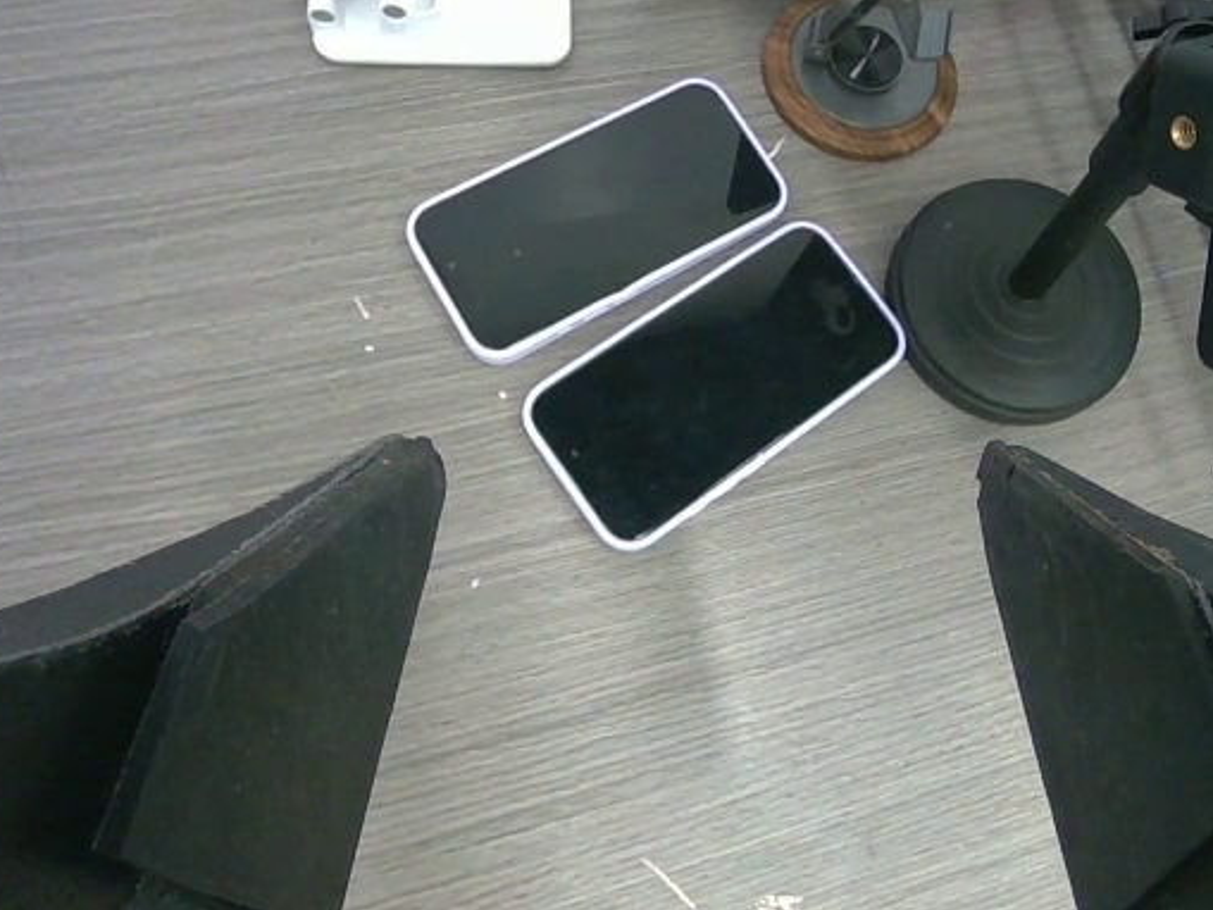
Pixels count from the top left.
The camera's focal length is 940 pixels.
Which way must the wooden disc move to reach the phone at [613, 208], left or right?
1) right
2) left
=> 2) left
Given a maximum jaw aperture of 30mm, is the phone narrow enough to be grasped between the jaws?
1) Yes
2) No
=> 2) No
